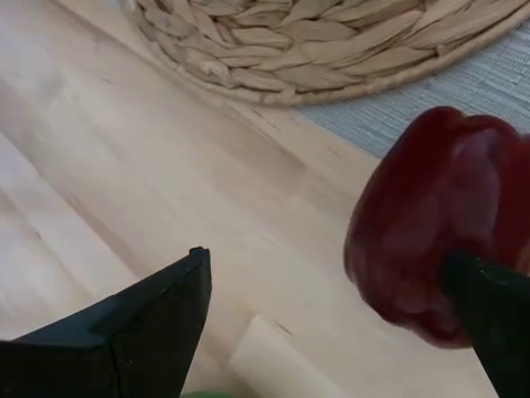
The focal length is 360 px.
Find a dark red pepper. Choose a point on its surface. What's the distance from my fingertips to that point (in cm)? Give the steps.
Where the fingertips would meet: pixel (335, 263), depth ≈ 10.9 cm
Dark red pepper: pixel (448, 231), depth ≈ 11.4 cm
Forward = object depth - fingertip depth = 11.4 - 10.9 = 0.5 cm
Right of the fingertips ≈ 3.7 cm
Down from the fingertips ≈ -0.9 cm
Distance = sqrt(forward^2 + right^2 + down^2) = sqrt(0.5^2 + 3.7^2 + (-0.9)^2) = 3.8 cm
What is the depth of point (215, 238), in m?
0.231
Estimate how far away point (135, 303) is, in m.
0.070
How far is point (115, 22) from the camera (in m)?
0.271
